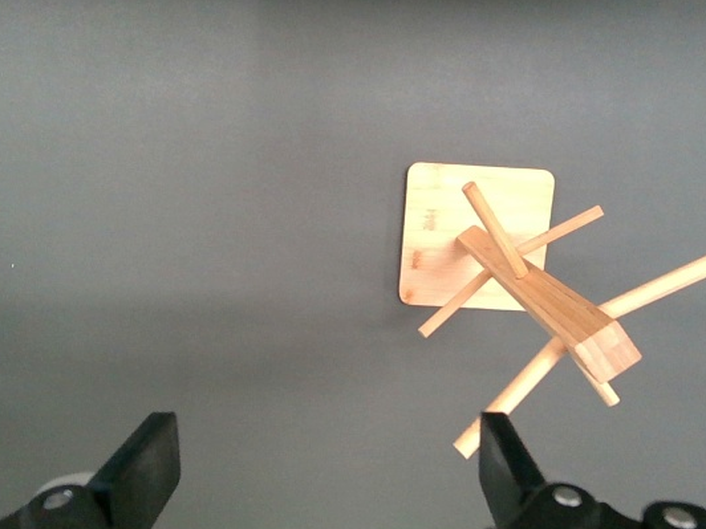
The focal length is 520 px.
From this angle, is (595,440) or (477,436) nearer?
(477,436)

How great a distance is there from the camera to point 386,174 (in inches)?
22.59

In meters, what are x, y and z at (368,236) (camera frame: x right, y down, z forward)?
(0.017, -0.032, 0.588)

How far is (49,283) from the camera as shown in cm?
60.3

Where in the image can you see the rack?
(507, 261)

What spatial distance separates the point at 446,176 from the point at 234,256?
0.845ft

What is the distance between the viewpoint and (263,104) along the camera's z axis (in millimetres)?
560

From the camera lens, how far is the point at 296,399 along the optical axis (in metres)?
0.629

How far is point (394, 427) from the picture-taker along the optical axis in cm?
63.5

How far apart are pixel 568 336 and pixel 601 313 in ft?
0.066

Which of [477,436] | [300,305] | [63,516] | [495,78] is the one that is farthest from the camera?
[300,305]

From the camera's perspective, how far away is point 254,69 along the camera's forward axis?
1.812ft

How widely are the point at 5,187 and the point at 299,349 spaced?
0.386m

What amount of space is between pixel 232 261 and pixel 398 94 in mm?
266

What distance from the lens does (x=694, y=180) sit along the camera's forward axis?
0.571 meters

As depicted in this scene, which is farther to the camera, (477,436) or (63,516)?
(477,436)

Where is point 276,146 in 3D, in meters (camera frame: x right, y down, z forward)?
(-0.085, -0.132, 0.569)

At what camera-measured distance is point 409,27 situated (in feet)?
1.777
